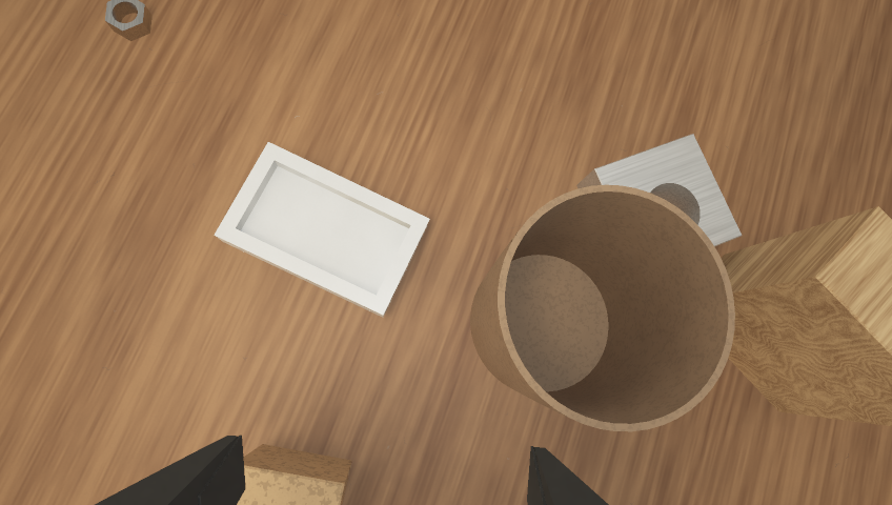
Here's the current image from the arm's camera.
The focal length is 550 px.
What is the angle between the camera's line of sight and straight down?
13°.
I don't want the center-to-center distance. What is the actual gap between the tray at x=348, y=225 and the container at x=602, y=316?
4 cm.
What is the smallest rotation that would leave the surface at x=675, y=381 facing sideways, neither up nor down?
3°.
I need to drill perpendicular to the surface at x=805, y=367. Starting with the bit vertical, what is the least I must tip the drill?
90°.
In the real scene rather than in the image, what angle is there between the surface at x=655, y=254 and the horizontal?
87°.
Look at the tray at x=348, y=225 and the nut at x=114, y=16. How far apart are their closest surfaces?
10 cm.
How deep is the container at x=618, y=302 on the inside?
10 cm.
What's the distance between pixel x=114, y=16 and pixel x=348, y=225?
17 cm.
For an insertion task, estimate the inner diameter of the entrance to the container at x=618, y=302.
9 cm.
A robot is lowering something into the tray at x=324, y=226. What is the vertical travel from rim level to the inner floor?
1 cm.
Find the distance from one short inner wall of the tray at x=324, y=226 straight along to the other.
8 cm.
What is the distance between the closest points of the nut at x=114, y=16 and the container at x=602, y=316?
23 cm.
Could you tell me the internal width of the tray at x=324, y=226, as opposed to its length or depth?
4 cm.
